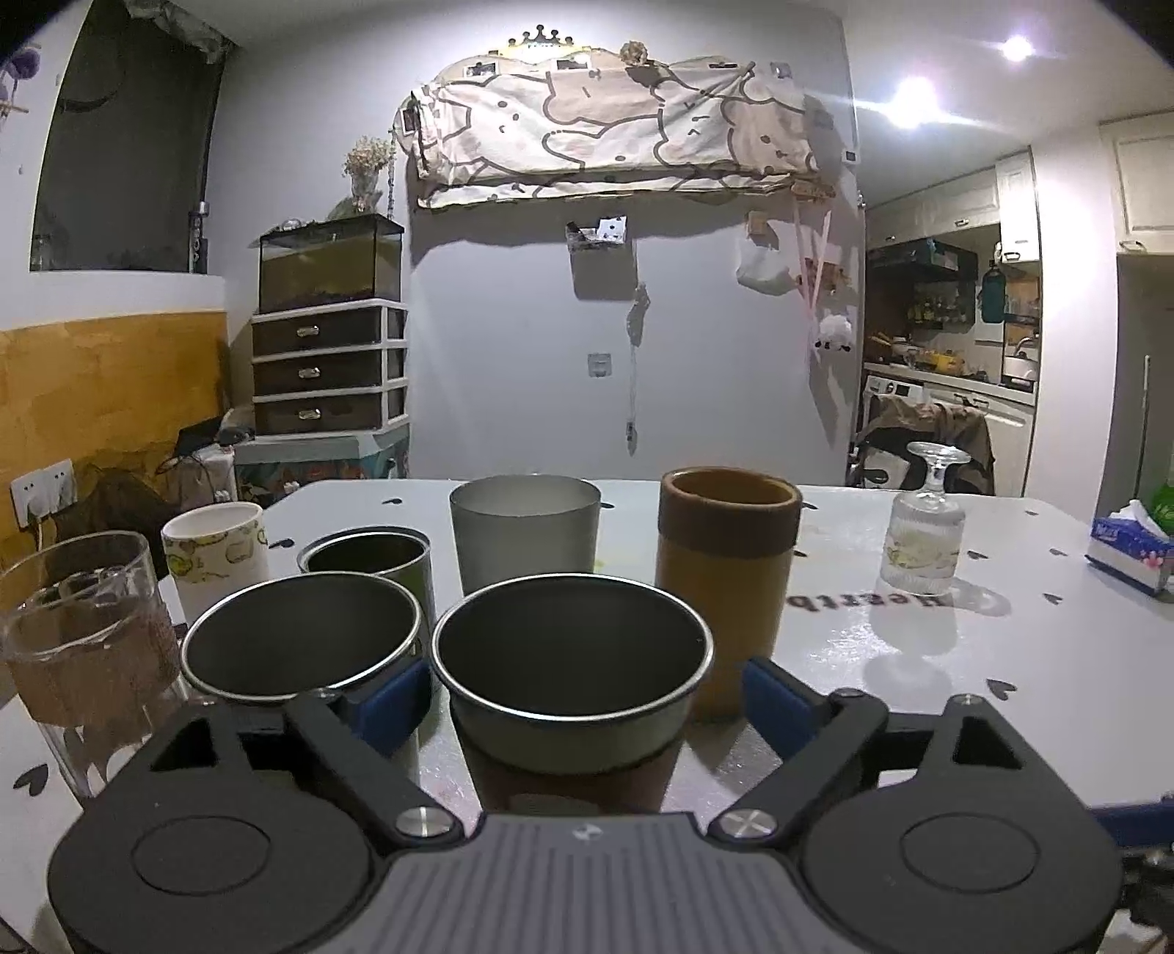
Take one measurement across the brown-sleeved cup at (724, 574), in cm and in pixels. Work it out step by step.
True size ≈ 13.6 cm
Endpoints: (712, 719), (733, 468)
Size in the image = √((733 - 712)² + (719 - 468)²) = 252 px
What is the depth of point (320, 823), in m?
0.06
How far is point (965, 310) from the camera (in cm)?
245.5
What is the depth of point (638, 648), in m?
0.19
